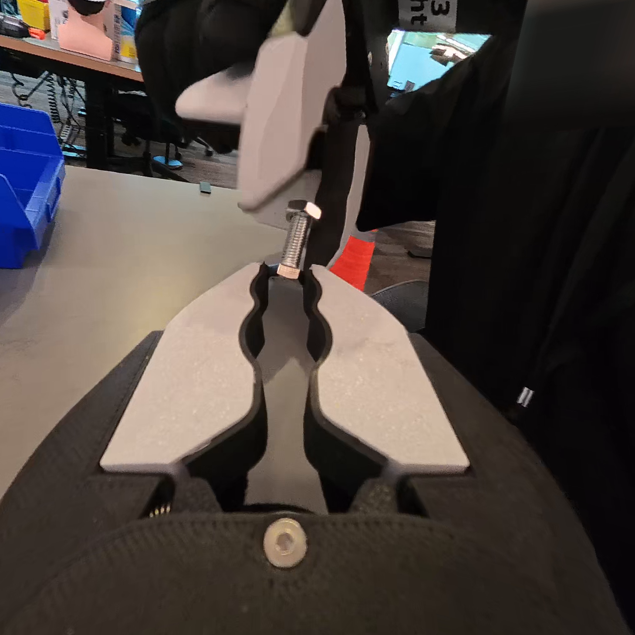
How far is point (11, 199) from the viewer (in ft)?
0.890

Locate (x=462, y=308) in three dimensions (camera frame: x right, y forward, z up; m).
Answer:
(0.134, 0.344, 0.010)

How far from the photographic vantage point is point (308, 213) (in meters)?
0.131

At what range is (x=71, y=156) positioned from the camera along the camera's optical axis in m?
2.030

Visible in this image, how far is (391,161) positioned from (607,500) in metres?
0.332

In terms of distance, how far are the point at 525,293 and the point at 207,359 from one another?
295 mm

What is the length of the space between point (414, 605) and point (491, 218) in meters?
0.325

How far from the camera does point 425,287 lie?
56.5cm

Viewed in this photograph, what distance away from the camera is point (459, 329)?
0.346m

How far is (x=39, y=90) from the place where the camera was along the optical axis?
293.0 centimetres

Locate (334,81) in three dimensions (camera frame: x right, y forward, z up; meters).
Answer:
(0.006, 0.132, 0.092)

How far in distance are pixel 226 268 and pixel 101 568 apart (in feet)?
1.376

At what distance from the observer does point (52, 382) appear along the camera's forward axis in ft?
0.826

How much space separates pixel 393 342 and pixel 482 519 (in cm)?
4.2

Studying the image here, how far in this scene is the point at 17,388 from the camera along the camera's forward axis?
23.9cm

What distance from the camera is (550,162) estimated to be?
280mm

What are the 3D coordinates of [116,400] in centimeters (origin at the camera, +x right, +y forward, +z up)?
(-4.3, 7.2, -1.7)
